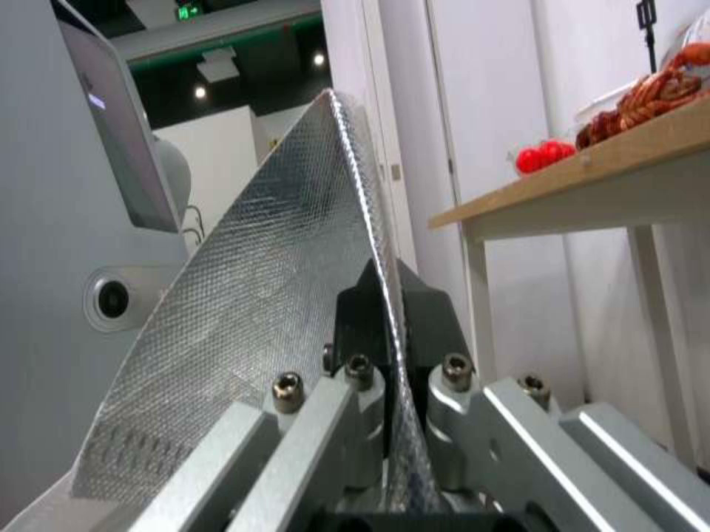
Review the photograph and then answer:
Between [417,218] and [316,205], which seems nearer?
[316,205]

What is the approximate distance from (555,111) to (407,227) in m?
0.674

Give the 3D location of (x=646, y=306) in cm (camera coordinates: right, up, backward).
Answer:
(77.3, -7.5, -95.7)

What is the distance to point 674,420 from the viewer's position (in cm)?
96.7

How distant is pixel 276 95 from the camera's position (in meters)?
4.939

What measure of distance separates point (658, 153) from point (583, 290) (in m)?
1.292

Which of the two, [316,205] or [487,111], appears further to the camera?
[487,111]

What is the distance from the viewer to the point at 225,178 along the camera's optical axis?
3143 millimetres

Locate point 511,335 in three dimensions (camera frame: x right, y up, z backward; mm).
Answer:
(599, -197, -1403)

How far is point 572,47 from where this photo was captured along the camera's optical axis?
1199mm

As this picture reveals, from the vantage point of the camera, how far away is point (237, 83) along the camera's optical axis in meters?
4.864

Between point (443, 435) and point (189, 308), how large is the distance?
113 millimetres

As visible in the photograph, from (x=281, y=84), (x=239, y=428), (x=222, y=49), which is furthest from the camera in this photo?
(x=281, y=84)

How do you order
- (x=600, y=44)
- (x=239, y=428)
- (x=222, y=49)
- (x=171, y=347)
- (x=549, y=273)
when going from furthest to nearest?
(x=222, y=49) → (x=549, y=273) → (x=600, y=44) → (x=171, y=347) → (x=239, y=428)

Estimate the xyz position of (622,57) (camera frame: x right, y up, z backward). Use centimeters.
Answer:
(76.1, 46.0, -102.5)

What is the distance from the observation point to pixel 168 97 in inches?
175.64

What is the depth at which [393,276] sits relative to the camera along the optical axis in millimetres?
113

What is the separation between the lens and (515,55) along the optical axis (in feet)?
4.333

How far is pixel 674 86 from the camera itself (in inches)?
11.30

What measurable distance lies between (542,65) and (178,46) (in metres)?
3.403

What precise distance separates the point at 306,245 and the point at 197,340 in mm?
57

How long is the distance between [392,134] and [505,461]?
118.6 cm

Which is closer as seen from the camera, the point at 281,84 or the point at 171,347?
the point at 171,347
